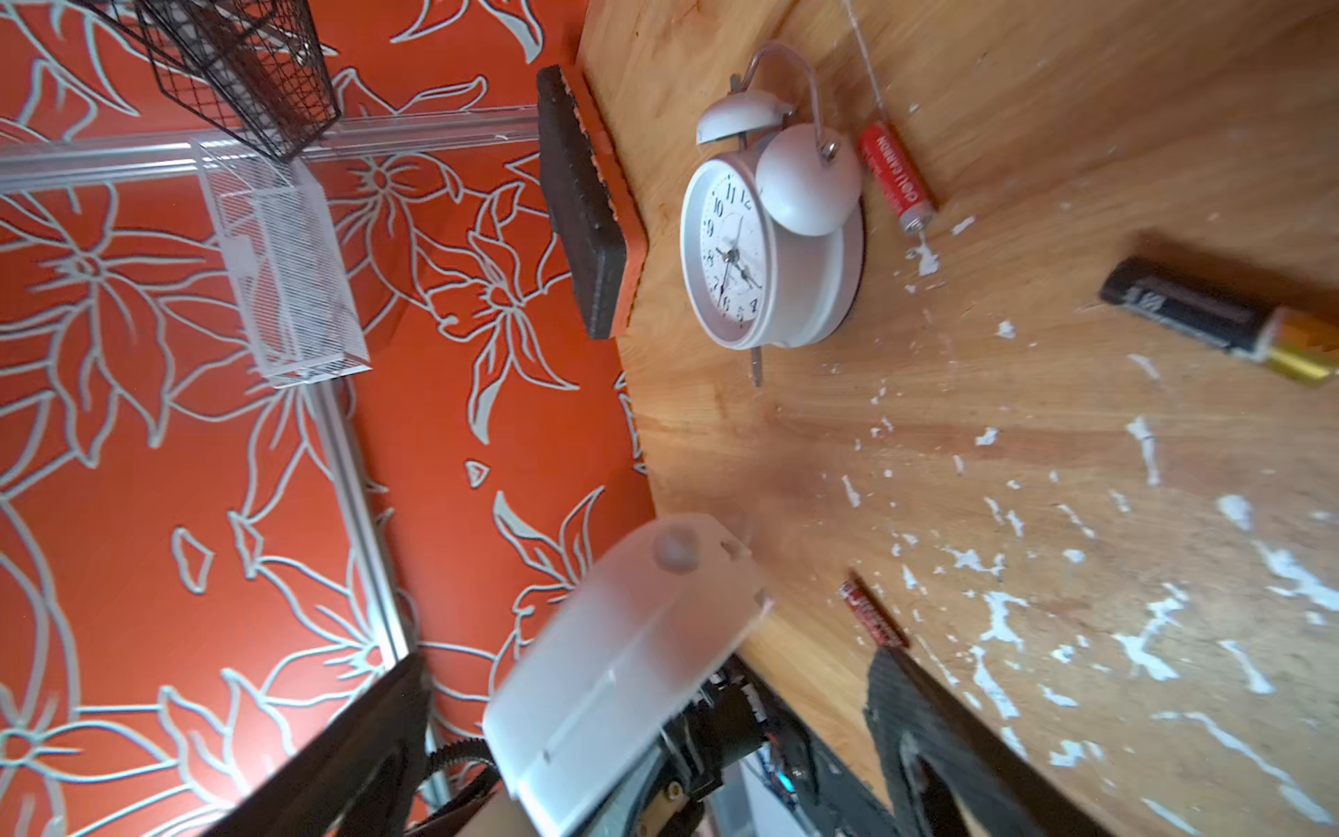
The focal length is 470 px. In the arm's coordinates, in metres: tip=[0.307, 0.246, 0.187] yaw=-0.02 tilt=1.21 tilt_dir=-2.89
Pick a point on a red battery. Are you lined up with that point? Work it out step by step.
Red battery: at (881, 149)
Spot straight below the gripper: (1192, 443)
Error right in the picture ≈ -0.138 m
Error up in the picture ≈ 0.045 m
Picture right, in the arm's axes = (cos(yaw), sin(yaw)) = (cos(-0.02), sin(-0.02)) = (1.000, -0.020)
Picture up, in the arm's axes = (-sin(yaw), cos(yaw)) = (0.020, 1.000)
Move = error right * picture right + error up * picture up = -0.138 * (1.000, -0.020) + 0.045 * (0.020, 1.000) = (-0.137, 0.048) m
Target = tip + move = (0.307, 0.246) + (-0.137, 0.048) = (0.170, 0.294) m
Distance to move = sqrt((-0.137)^2 + 0.048^2) = 0.145 m
Lined up (within 0.02 m)? 0.145 >= 0.02, so no
